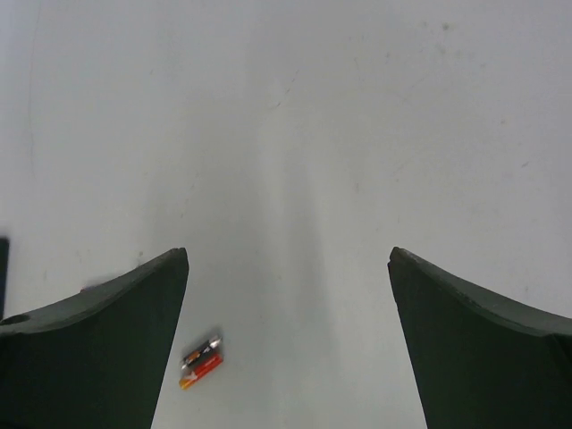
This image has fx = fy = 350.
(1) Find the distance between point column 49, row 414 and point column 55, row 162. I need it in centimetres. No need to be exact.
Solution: 40 cm
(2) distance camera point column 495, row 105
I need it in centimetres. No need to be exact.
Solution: 35 cm
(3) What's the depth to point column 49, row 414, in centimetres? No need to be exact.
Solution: 7 cm
